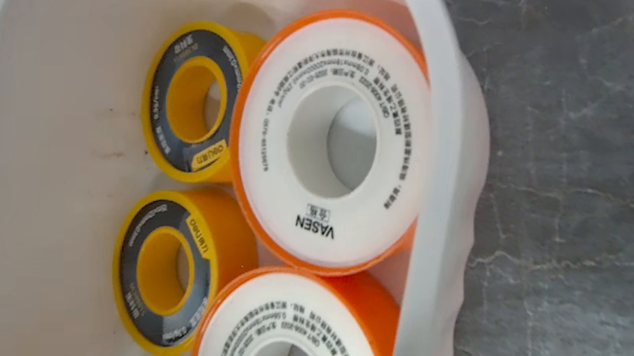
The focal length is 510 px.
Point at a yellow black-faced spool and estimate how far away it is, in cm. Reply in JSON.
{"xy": [204, 61], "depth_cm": 18.1}
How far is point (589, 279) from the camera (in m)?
0.140
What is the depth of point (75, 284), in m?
0.194
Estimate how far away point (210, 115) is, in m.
0.190
